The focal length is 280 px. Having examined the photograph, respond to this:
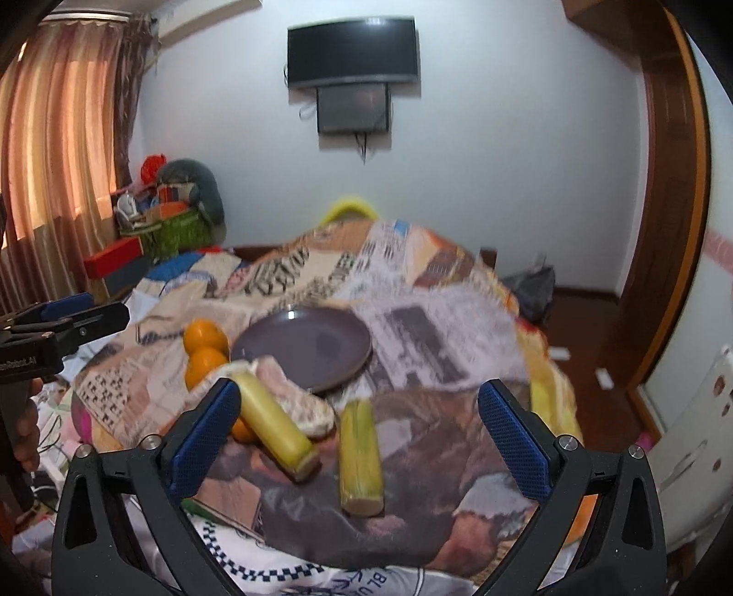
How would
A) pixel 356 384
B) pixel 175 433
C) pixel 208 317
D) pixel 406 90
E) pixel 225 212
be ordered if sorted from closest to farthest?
pixel 175 433 < pixel 356 384 < pixel 208 317 < pixel 406 90 < pixel 225 212

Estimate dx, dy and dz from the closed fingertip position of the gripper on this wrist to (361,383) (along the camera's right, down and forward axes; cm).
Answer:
(0.2, 5.6, 19.5)

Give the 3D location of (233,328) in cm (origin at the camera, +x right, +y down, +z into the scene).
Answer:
(-20.2, 3.8, 42.8)

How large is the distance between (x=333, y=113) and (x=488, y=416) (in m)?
1.616

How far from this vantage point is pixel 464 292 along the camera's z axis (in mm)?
537

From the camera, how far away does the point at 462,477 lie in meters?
0.224

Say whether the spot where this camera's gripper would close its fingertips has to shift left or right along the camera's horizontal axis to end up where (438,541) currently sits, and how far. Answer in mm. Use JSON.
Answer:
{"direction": "right", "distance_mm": 64}

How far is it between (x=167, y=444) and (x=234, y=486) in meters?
0.189

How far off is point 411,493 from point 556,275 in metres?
2.004

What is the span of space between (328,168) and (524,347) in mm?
1474

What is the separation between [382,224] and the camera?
844 millimetres

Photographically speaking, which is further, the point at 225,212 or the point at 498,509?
the point at 225,212

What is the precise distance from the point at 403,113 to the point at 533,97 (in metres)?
0.825

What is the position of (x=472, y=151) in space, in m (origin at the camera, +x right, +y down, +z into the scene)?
(0.646, -0.865, 1.350)

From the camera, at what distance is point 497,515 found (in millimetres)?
181

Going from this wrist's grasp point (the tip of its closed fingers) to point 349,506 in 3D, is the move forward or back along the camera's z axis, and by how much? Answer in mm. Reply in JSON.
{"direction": "forward", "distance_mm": 50}

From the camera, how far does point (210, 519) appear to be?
0.167 metres

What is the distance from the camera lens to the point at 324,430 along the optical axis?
0.253 metres

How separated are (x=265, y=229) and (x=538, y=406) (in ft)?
5.868

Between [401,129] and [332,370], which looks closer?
[332,370]

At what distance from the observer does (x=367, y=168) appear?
1496 mm

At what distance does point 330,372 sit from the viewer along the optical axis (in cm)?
33.4

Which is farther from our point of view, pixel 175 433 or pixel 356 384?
pixel 356 384

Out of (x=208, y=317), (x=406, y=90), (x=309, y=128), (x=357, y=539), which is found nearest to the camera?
(x=357, y=539)

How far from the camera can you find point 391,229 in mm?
830

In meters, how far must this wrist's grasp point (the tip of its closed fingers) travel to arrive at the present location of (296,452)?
0.127

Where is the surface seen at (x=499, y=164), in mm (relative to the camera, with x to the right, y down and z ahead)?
(818, -810, 1356)
